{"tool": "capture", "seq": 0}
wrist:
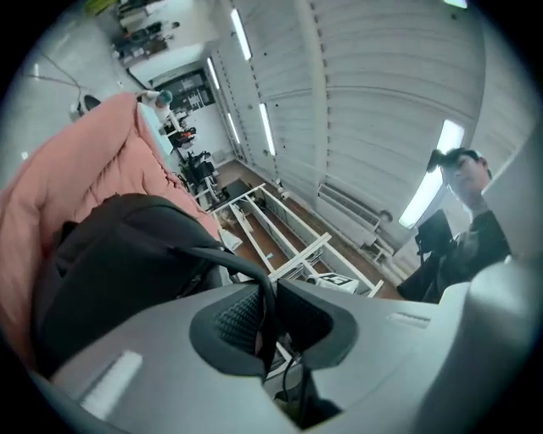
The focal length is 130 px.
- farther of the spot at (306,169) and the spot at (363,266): the spot at (306,169)
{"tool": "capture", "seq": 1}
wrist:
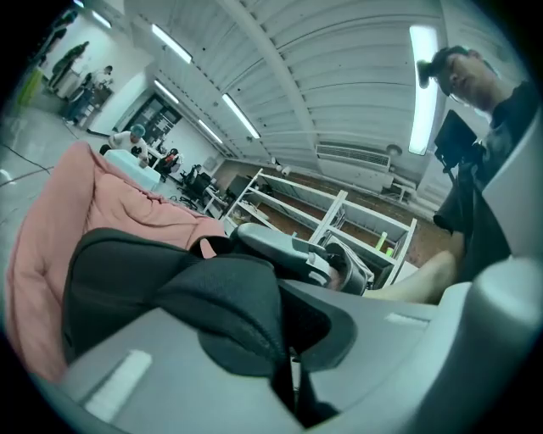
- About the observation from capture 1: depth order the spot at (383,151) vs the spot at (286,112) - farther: the spot at (286,112)
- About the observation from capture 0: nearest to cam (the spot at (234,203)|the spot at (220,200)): the spot at (234,203)
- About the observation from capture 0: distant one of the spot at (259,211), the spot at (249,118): the spot at (249,118)
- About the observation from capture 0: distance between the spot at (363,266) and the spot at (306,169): 2.4 m
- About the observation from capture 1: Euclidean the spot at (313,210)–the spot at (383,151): 1.6 m
